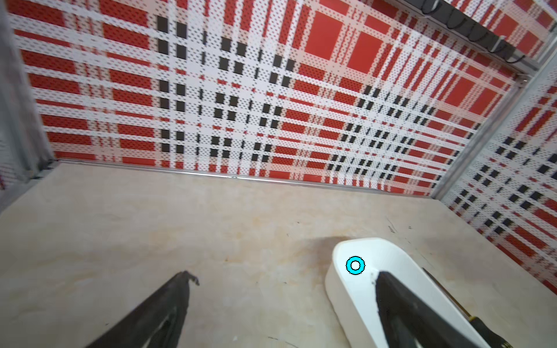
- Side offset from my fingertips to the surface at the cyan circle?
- right 0.141 metres
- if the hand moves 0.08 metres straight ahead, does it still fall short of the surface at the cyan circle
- yep
